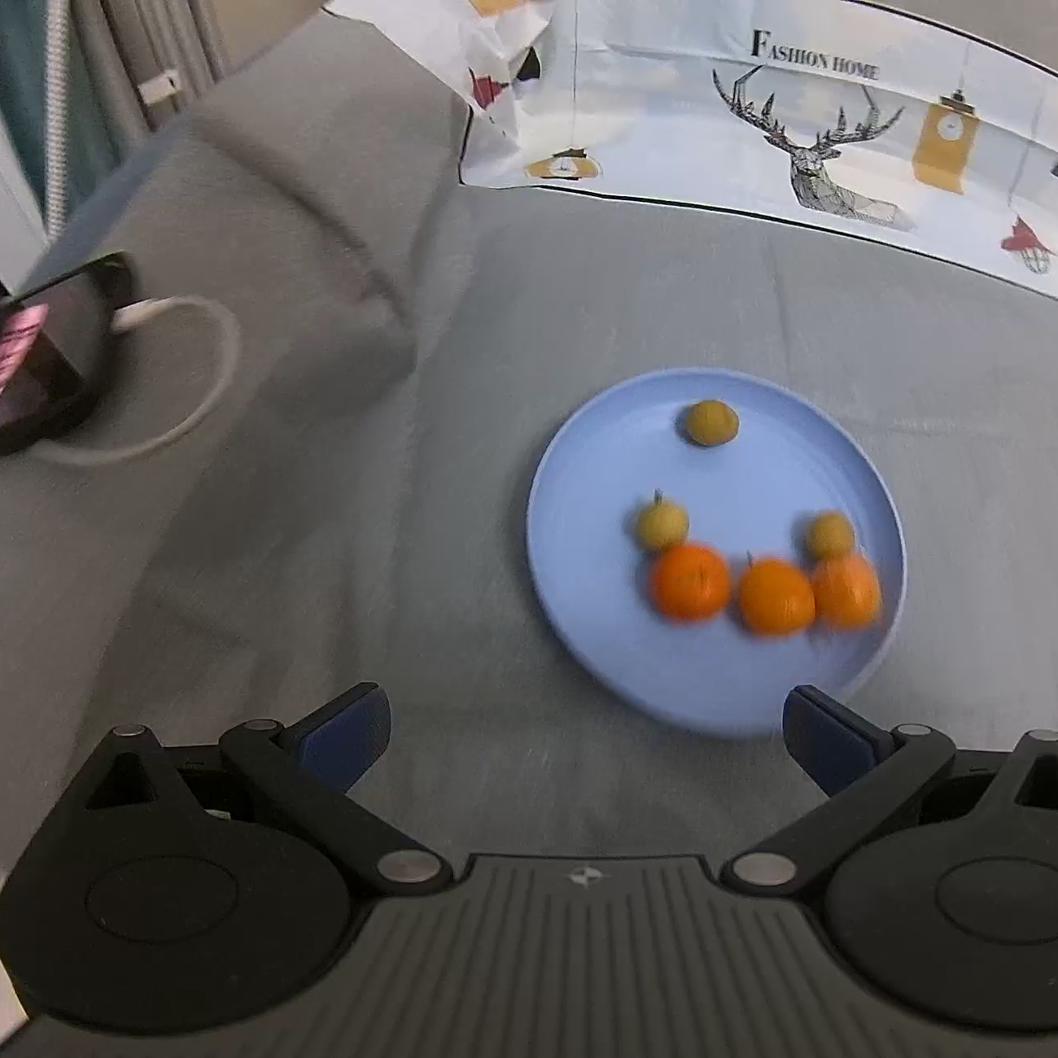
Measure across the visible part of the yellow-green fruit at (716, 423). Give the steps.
Actual size ≈ 2.9 cm
Endpoints: (684, 423), (738, 423)
Apparent size = 738 − 684 = 54 px
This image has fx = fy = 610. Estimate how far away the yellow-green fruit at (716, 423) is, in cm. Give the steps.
Distance from the camera = focal length × actual size ÷ apparent size = 610 × 2.9 ÷ 54 = 32.8 cm
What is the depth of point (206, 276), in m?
0.19
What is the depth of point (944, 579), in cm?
31.0
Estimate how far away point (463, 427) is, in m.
0.34
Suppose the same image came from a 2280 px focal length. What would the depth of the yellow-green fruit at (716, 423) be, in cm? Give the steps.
Distance from the camera = focal length × actual size ÷ apparent size = 2280 × 2.9 ÷ 54 = 122.4 cm
